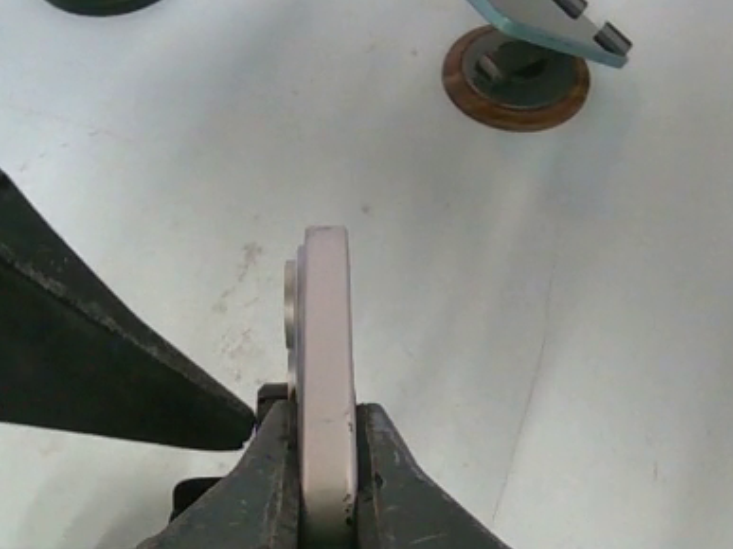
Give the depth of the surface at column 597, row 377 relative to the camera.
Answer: It's 0.42 m away.
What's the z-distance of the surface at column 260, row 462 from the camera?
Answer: The surface at column 260, row 462 sits about 0.11 m away.
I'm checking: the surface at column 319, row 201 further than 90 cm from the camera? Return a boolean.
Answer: false
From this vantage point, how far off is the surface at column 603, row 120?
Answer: I'd say 0.52 m.
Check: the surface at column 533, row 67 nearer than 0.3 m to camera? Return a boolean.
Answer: false
